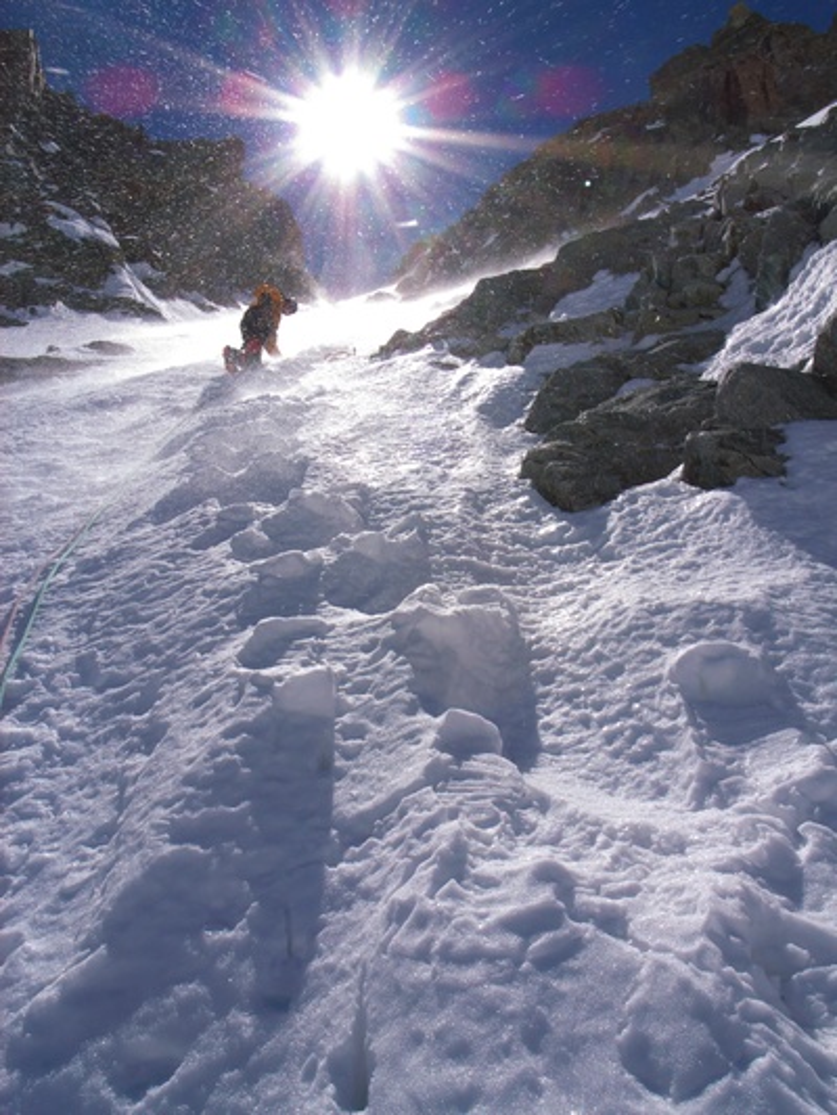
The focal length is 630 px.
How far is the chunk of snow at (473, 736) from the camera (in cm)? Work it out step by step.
Edges: (435, 735), (501, 735)
Physical size ≈ 34.9 cm
Size in pixels = 501 − 435 = 66 px
Depth = focal length × physical size ÷ size in pixels = 630 × 34.9 ÷ 66 = 333.1 cm
